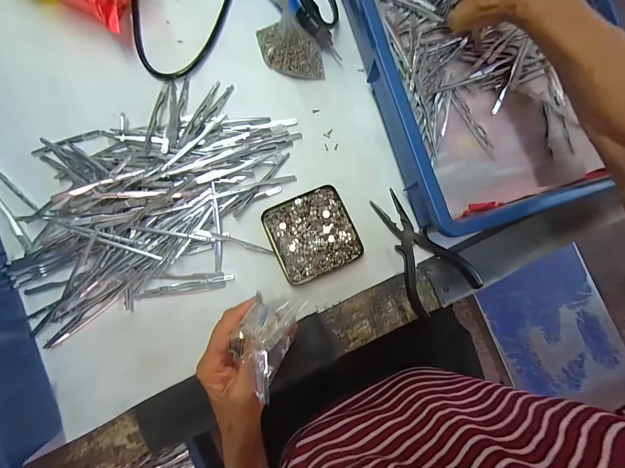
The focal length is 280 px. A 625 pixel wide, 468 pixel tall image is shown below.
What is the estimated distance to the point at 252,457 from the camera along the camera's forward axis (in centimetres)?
26.5

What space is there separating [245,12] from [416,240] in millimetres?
365

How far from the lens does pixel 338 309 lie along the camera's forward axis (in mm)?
326

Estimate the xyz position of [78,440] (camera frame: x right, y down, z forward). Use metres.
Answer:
(-0.251, 0.221, 0.295)

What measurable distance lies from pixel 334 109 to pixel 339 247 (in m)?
0.180

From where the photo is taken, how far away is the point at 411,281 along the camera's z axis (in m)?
0.326

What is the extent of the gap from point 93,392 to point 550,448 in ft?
1.372

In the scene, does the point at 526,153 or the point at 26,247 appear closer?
the point at 26,247

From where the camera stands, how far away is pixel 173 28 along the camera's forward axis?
0.351m

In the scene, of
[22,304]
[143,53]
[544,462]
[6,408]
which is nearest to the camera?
[544,462]

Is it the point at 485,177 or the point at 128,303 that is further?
the point at 485,177

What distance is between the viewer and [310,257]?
0.323 meters

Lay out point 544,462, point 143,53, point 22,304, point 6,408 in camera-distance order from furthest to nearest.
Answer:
1. point 143,53
2. point 22,304
3. point 6,408
4. point 544,462

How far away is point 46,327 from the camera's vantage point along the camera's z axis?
0.302 metres

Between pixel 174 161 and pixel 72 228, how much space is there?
0.417ft

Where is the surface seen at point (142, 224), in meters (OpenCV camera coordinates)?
(-0.195, -0.011, 0.315)

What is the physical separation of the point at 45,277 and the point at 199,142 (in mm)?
225

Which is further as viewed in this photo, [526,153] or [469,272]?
[526,153]

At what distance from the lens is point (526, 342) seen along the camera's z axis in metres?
0.903

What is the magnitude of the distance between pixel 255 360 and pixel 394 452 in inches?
6.53

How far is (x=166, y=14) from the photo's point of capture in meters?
0.353

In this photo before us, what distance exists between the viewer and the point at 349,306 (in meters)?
0.329

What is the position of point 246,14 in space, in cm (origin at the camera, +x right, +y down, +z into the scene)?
(-8.6, -28.5, 35.7)
